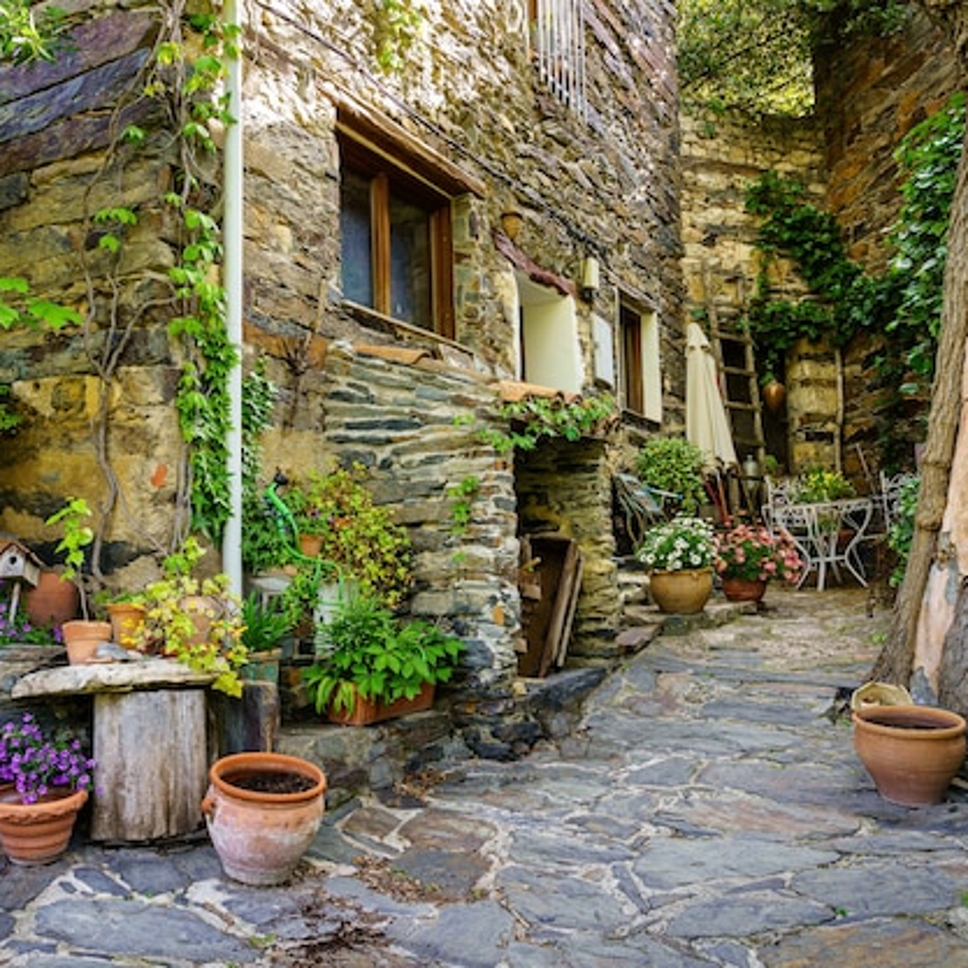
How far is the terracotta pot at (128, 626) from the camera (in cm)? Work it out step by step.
Edges: (126, 602), (126, 649)
True size ≈ 18.6 cm
Apparent size = 649 − 602 = 47 px
Focal length ≈ 860 px
Depth = focal length × true size / apparent size = 860 × 18.6 / 47 = 340.3 cm
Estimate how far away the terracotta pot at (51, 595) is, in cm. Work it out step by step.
Edges: (51, 569), (51, 629)
True size ≈ 25.3 cm
Apparent size = 629 − 569 = 60 px
Depth = focal length × true size / apparent size = 860 × 25.3 / 60 = 362.6 cm
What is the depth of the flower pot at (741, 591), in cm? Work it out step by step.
Edges: (721, 589), (766, 590)
True size ≈ 37.4 cm
Apparent size = √((766 − 721)² + (590 − 589)²) = 45 px
Depth = focal length × true size / apparent size = 860 × 37.4 / 45 = 714.8 cm
